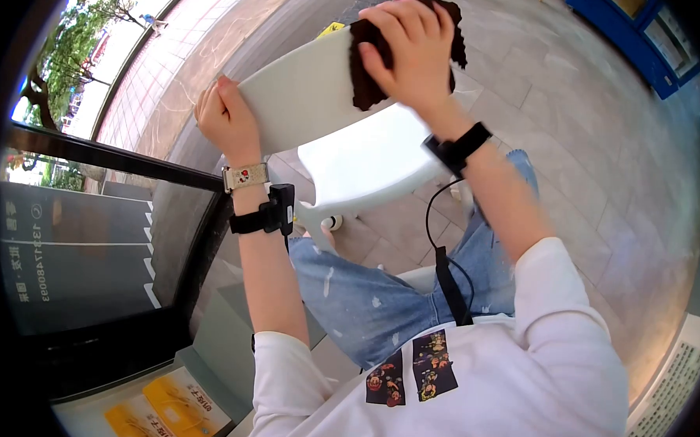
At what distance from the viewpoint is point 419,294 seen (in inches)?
18.86

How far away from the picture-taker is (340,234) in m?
1.072

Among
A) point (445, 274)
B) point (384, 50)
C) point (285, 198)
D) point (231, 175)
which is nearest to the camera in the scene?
point (384, 50)

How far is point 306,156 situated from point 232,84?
46.0 centimetres

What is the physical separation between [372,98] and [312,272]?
1.330 ft

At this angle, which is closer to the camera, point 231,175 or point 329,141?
point 231,175

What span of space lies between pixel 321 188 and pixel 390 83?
1.227ft

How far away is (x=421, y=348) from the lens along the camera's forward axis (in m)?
0.292

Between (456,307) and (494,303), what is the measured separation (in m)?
0.083

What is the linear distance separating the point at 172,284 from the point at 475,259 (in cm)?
190.5

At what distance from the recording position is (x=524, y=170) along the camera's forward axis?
17.57 inches

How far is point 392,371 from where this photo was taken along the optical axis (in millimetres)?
256

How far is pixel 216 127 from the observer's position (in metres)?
0.202

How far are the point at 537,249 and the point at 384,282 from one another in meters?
0.354

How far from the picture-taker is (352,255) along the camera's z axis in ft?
3.417

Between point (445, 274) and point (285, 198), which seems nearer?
point (285, 198)

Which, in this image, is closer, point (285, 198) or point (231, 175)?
point (231, 175)

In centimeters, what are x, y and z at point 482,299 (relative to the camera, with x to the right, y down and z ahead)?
(25.2, 15.7, 39.5)

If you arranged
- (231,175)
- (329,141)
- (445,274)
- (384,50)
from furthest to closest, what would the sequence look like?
(329,141) > (445,274) > (231,175) > (384,50)

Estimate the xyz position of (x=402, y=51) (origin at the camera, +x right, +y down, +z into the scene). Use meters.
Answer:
(0.045, -0.151, 0.175)

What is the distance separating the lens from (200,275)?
1.326 m

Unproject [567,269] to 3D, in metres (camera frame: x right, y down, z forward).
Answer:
(0.217, 0.052, 0.163)

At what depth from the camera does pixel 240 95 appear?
198 millimetres
